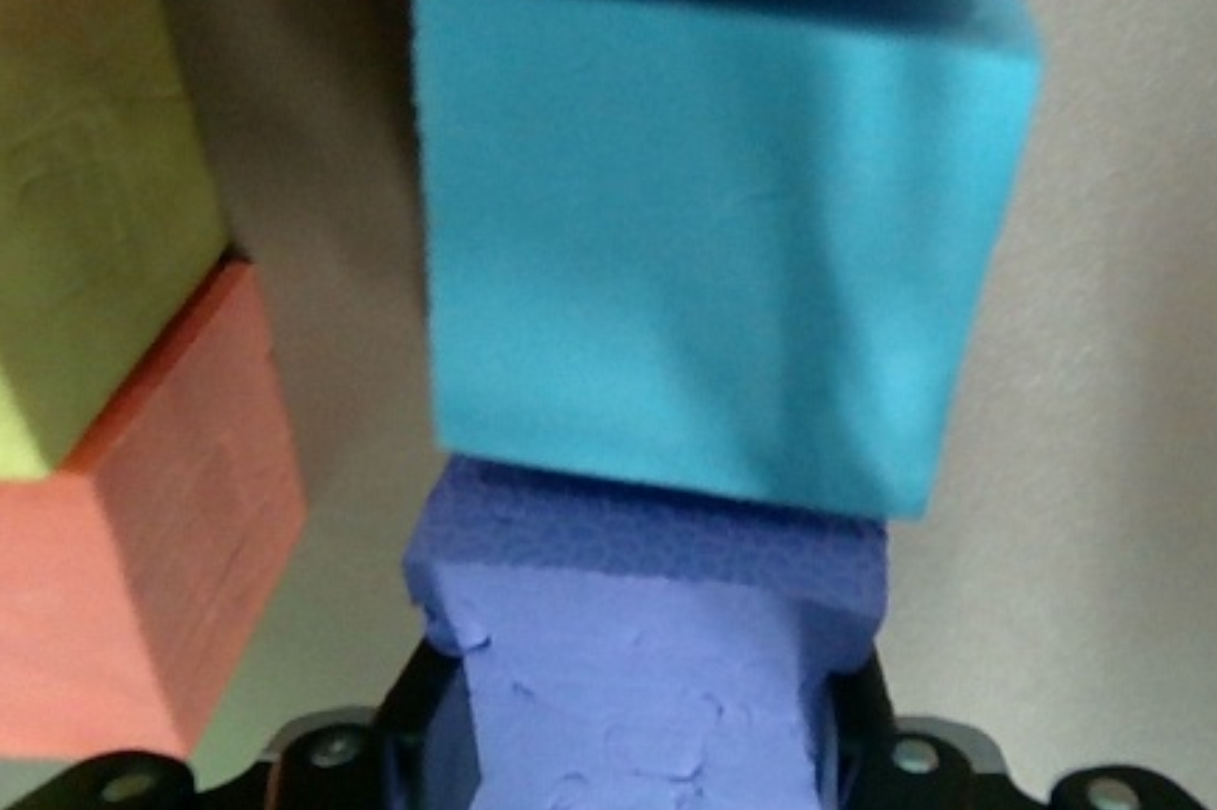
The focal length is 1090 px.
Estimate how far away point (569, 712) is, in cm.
14.4
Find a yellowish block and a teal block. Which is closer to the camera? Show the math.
Yellowish block: pixel (18, 215), depth ≈ 13.6 cm
Teal block: pixel (718, 181), depth ≈ 11.1 cm
Depths: 11.1 < 13.6
Answer: teal block
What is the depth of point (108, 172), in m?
0.16
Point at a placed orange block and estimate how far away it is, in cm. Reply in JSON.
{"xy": [68, 611], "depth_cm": 15.8}
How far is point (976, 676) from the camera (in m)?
0.23
